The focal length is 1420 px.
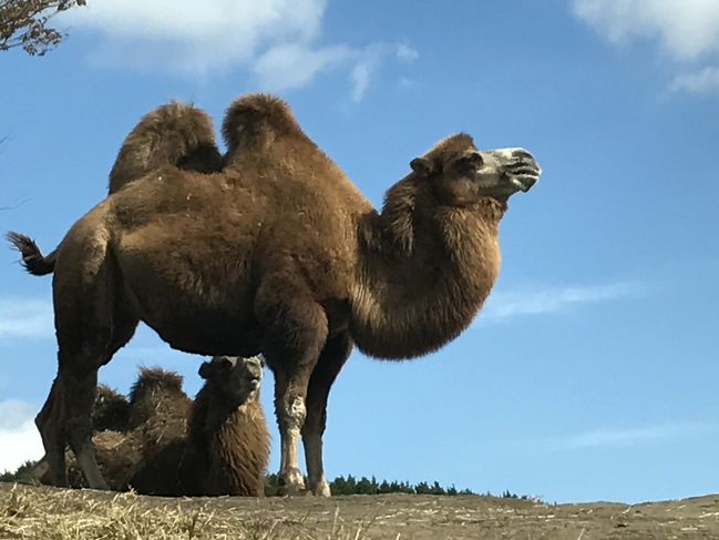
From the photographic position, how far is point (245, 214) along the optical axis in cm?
941

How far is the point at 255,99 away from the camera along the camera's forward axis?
10.1 metres

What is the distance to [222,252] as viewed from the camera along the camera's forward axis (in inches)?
365

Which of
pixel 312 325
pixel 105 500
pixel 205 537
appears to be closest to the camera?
pixel 205 537

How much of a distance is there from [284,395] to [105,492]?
4.60 ft

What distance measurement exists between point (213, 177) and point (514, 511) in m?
3.52

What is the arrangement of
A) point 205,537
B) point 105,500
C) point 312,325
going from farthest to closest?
point 312,325 → point 105,500 → point 205,537

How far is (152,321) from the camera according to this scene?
31.6ft

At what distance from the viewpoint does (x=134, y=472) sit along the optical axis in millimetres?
11882

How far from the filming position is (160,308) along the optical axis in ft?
31.0

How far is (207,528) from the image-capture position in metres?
6.32

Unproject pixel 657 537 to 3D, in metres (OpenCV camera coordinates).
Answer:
(1.38, 1.23, 6.54)

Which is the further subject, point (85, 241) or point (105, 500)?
point (85, 241)

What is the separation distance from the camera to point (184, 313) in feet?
30.7

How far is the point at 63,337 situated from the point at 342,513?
3452 millimetres

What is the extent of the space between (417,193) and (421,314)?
85 cm

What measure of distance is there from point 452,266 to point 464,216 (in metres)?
0.35

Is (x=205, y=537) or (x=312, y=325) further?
(x=312, y=325)

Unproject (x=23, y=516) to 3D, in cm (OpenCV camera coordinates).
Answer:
(-159, 116, 668)

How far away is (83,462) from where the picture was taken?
9.68 metres

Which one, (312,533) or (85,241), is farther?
(85,241)

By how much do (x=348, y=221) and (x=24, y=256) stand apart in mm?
2990

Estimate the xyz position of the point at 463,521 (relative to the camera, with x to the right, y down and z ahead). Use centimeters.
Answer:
(51, 124, 695)
